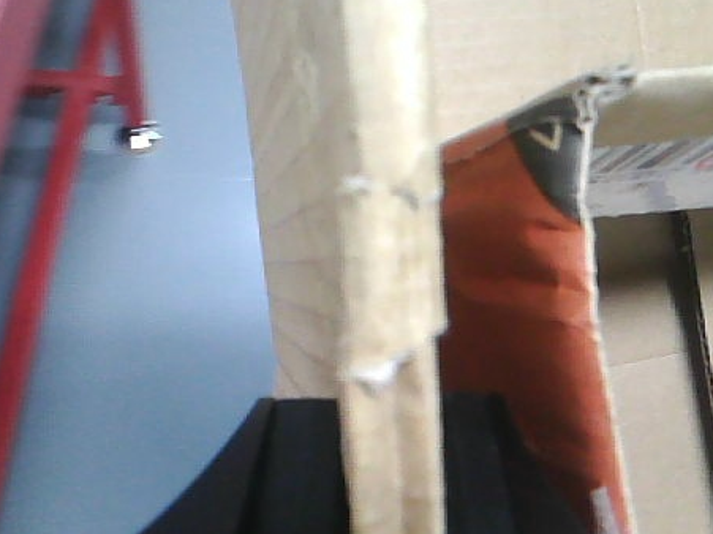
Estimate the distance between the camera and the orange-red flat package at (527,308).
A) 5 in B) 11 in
A) 5 in
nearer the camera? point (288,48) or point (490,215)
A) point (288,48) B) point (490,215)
A) point (288,48)
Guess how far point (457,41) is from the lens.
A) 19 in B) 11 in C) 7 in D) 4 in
B) 11 in
